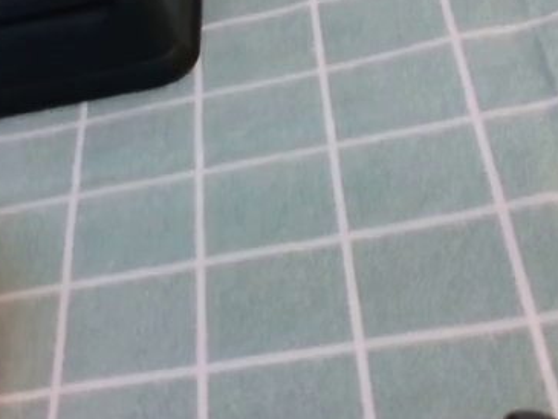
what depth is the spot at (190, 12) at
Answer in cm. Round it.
29 centimetres.
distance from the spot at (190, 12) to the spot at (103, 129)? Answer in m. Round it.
0.05 metres.
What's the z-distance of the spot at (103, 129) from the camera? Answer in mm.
275 millimetres.
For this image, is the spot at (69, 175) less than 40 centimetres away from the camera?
Yes.
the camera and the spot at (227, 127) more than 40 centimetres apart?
No.
